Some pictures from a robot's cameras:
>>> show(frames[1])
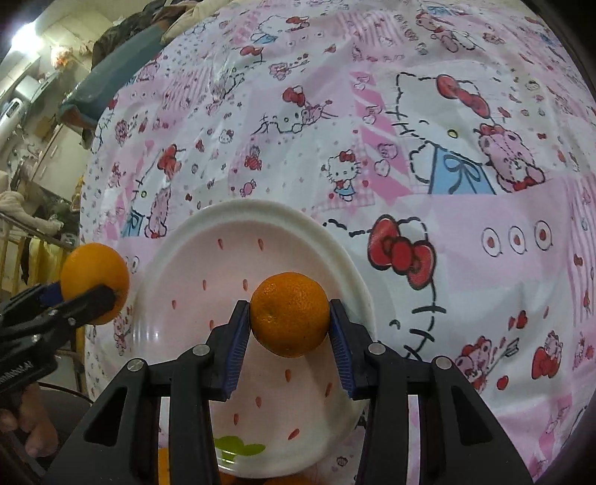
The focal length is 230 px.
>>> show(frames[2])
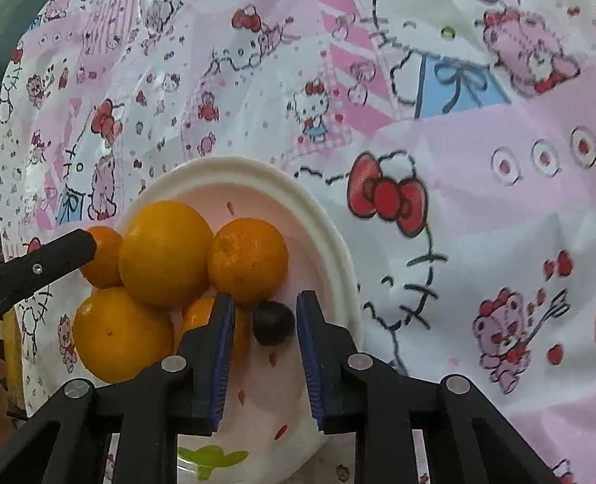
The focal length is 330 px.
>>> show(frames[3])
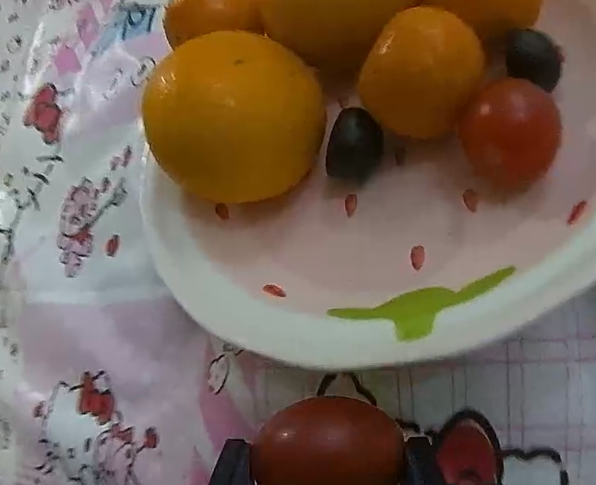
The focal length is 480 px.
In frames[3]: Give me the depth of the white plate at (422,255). approximately 13.8 cm
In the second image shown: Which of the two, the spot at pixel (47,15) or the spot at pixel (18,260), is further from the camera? the spot at pixel (47,15)
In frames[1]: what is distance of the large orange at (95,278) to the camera approximately 11.0 cm
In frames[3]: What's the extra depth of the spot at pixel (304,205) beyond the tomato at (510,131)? approximately 5.3 cm
